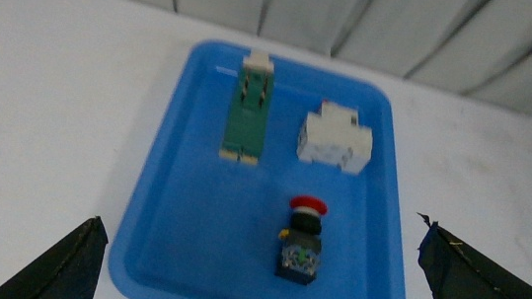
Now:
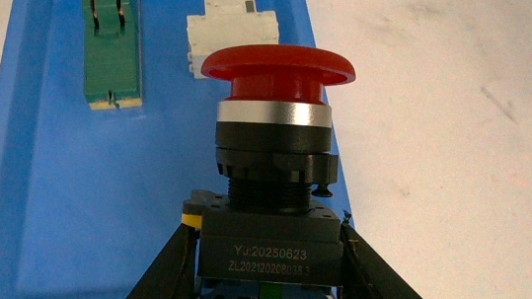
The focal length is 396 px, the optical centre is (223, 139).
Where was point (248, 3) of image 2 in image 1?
[353, 118]
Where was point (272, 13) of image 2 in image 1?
[370, 130]
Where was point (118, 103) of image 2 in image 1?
[241, 157]
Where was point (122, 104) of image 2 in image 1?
[243, 159]
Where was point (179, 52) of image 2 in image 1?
[291, 136]
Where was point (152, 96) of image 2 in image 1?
[264, 161]
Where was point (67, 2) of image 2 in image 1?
[218, 74]
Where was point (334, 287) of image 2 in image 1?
on the gripper
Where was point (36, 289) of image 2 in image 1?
[151, 272]
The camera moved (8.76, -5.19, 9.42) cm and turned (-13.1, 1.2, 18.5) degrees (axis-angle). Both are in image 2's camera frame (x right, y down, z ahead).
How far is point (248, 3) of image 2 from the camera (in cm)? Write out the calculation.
Match in image 1: (353, 118)
Lens distortion: small
Without the rotation = (353, 118) rotated by (13.1, -1.2, -18.5) degrees = (321, -15)
Disparity in x = 321 − 248 = 73 px
Pixels from centre = 321 − 223 = 98 px
Depth = (focal length × move right − pixels from centre × move ahead) ÷ disparity = (396 × 8.76 − 98 × 9.42) ÷ 73 = (3468.96 − 923.16) ÷ 73 = 2545.8 ÷ 73 = 34.9 cm
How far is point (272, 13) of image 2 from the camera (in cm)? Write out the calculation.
Match in image 1: (370, 130)
Lens distortion: small
Without the rotation = (370, 130) rotated by (13.1, -1.2, -18.5) degrees = (341, -8)
Disparity in x = 341 − 272 = 69 px
Pixels from centre = 341 − 223 = 118 px
Depth = (focal length × move right − pixels from centre × move ahead) ÷ disparity = (396 × 8.76 − 118 × 9.42) ÷ 69 = (3468.96 − 1111.56) ÷ 69 = 2357.4 ÷ 69 = 34.2 cm
